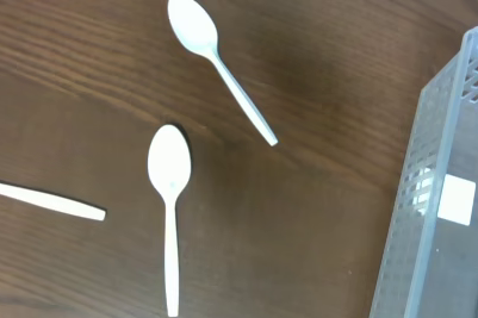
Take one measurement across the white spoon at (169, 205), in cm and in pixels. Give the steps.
Physical span ≈ 17.1 cm
Edge pixels: (169, 125), (169, 316)
Apparent span = 316 - 125 = 191 px
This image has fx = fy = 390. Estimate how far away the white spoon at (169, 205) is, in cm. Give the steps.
Depth = focal length × physical span / apparent span = 390 × 17.1 / 191 = 34.9 cm
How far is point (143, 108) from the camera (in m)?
0.360
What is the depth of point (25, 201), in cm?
33.6
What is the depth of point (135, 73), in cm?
36.4
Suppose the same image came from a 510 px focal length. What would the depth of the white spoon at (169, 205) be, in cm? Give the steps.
Depth = focal length × physical span / apparent span = 510 × 17.1 / 191 = 45.7 cm
